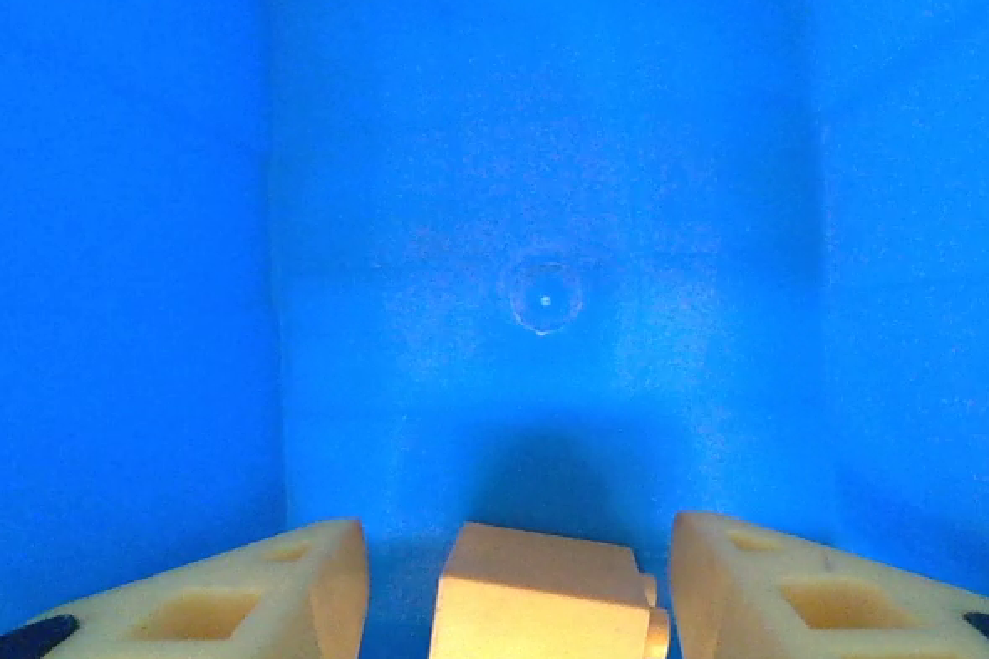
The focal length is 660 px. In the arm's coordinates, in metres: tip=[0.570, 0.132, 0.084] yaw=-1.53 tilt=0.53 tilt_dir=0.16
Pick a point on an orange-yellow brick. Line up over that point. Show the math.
Orange-yellow brick: pixel (543, 617)
Going straight down, the gripper lands at: (535, 475)
Gap right in the image ≈ 0.002 m
Gap up in the image ≈ -0.019 m
Image right, in the arm's axes = (cos(yaw), sin(yaw)) = (cos(-1.53), sin(-1.53)) = (0.041, -0.999)
Image up, in the arm's axes = (-sin(yaw), cos(yaw)) = (0.999, 0.041)
Move = gap right × image right + gap up × image up = 0.002 × (0.041, -0.999) + (-0.019) × (0.999, 0.041) = (-0.019, -0.003) m
Target = tip + move = (0.570, 0.132) + (-0.019, -0.003) = (0.551, 0.129) m
Length of the move = √((-0.019)² + (-0.003)²) = 0.019 m
Lined up to begin with (within 0.02 m)? 0.019 < 0.02, so yes
